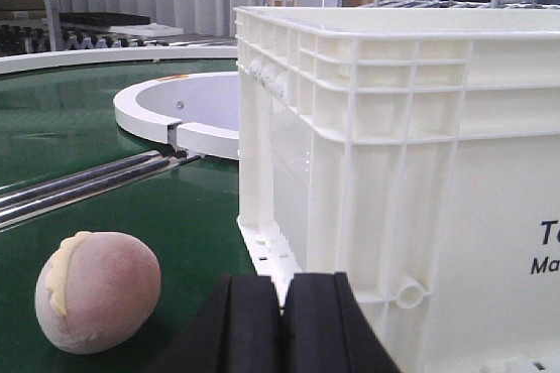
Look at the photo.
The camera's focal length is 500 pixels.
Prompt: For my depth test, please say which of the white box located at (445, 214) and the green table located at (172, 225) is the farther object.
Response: The green table

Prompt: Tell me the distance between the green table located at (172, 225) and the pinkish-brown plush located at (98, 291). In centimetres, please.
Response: 21.7 centimetres

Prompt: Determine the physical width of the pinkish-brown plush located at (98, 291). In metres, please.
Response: 0.079 metres

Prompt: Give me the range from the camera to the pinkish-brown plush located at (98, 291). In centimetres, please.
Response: 31.6 centimetres

